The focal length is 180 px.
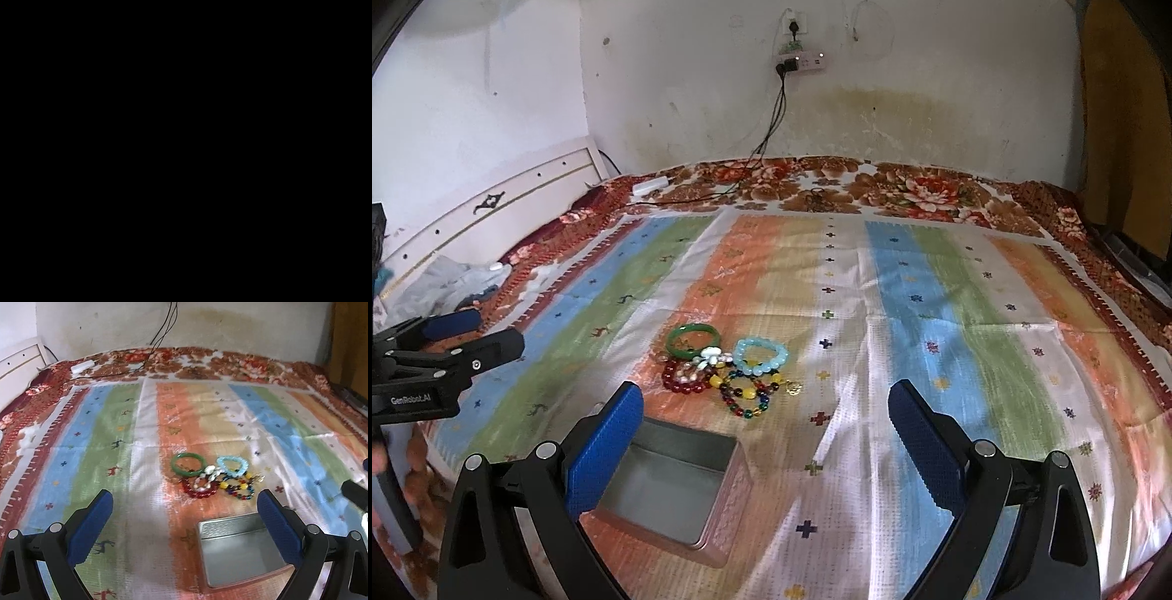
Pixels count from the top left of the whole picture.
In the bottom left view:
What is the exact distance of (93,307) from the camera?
680 millimetres

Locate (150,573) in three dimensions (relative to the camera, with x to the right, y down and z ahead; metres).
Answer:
(-0.047, 0.171, 0.201)

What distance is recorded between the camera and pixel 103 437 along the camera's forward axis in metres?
0.419

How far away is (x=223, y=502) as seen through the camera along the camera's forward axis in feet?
1.003

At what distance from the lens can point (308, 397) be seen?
0.765 metres

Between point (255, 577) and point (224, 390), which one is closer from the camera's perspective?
point (255, 577)

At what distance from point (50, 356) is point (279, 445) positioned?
4.474ft

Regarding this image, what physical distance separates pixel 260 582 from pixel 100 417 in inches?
21.89

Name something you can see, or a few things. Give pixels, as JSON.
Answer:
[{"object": "red bead bracelet", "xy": [200, 495]}, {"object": "multicoloured bead strand", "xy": [241, 487]}, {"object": "green bangle", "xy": [188, 464]}, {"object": "light-blue bead bracelet", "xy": [232, 466]}]

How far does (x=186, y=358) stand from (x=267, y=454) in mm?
742

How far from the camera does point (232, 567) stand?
0.213m

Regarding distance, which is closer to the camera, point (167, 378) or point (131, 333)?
point (167, 378)

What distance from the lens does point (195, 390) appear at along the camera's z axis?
0.657m

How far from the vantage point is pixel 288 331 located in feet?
2.795

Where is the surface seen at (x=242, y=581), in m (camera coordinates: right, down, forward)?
(0.063, 0.144, 0.147)

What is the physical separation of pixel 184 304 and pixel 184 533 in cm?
107.8

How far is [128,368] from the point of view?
80.0 centimetres

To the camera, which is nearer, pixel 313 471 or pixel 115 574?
pixel 115 574
